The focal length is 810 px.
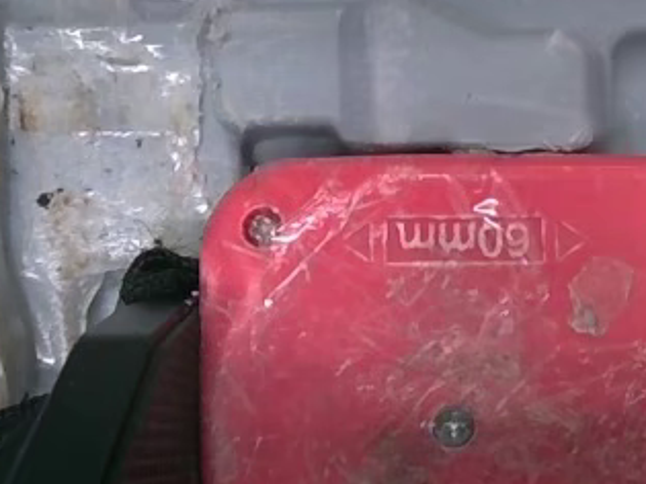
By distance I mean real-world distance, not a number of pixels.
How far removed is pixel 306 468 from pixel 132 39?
0.063 m

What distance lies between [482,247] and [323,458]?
28 millimetres

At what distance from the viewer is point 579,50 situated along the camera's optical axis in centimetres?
9.9

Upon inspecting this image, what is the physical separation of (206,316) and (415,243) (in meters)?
0.024

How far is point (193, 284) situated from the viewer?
10.1 cm

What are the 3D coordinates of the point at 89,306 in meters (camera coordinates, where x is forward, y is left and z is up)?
(0.115, 0.033, -0.009)

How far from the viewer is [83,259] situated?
0.377ft

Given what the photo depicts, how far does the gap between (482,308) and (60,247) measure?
62mm

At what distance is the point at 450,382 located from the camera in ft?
0.278

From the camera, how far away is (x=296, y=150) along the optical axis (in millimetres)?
106

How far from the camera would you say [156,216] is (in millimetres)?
114

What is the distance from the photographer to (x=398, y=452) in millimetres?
84

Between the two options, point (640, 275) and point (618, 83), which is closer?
point (640, 275)

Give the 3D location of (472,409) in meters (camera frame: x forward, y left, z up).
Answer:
(0.084, -0.016, -0.018)

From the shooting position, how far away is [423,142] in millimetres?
98

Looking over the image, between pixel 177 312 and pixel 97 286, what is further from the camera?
pixel 97 286

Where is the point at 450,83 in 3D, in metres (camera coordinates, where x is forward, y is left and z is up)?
(0.099, -0.016, 0.020)

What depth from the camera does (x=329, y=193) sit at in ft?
0.289

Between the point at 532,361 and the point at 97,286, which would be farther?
the point at 97,286

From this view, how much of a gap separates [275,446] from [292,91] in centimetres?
4.5
